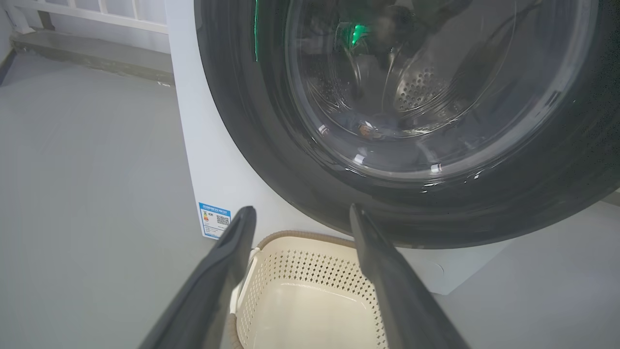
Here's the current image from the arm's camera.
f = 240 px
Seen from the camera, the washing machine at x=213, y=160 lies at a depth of 16 inches.
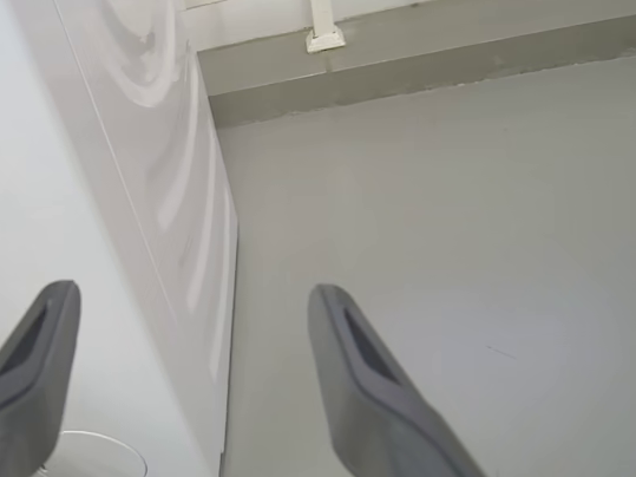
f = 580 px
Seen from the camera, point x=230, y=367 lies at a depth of 26 inches.
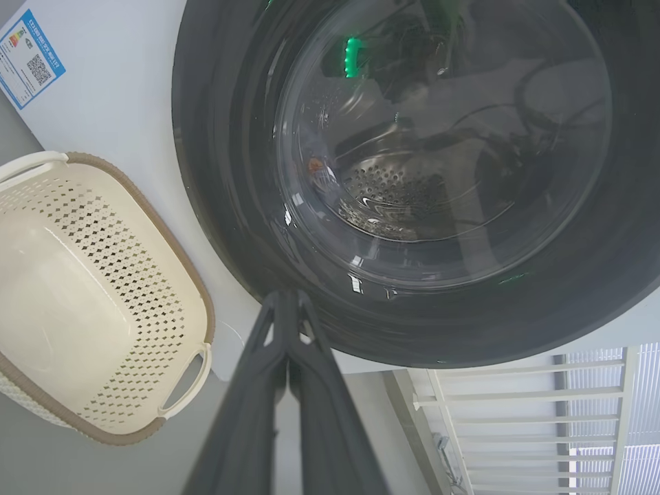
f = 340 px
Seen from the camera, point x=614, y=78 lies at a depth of 11 inches.
